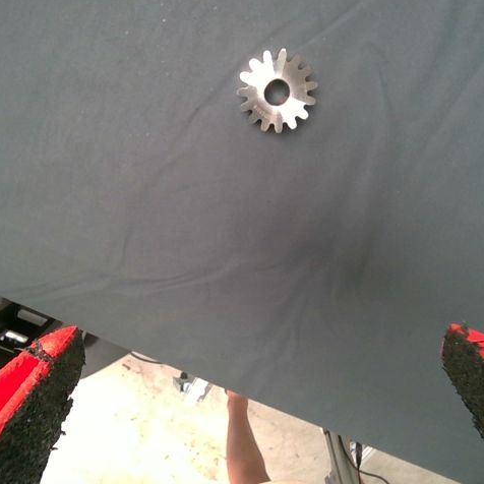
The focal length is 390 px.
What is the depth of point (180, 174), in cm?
30.4
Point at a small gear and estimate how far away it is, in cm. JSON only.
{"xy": [280, 76], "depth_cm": 26.5}
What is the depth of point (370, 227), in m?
0.320
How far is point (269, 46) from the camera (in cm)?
26.3
